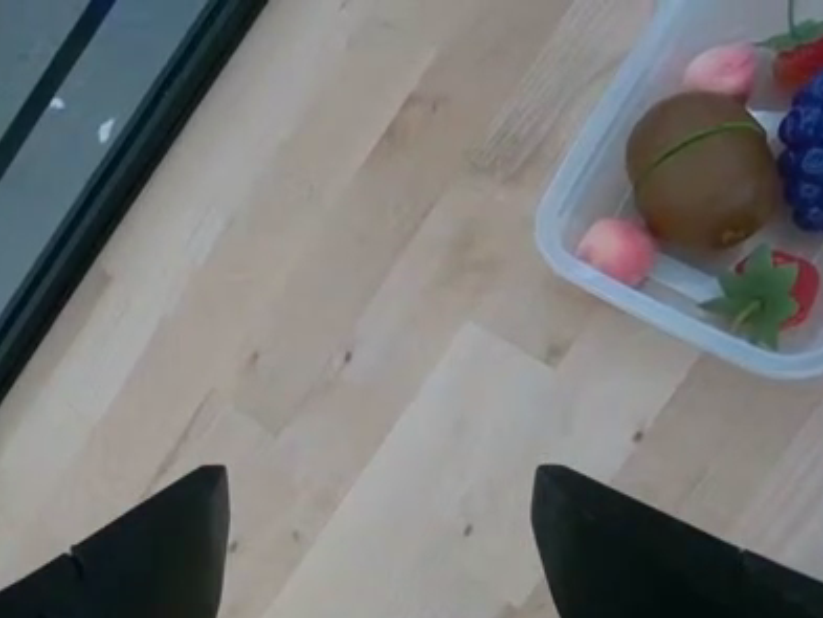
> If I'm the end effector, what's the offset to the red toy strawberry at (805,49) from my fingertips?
Right: 7.3 inches, up: 3.5 inches and forward: 8.1 inches.
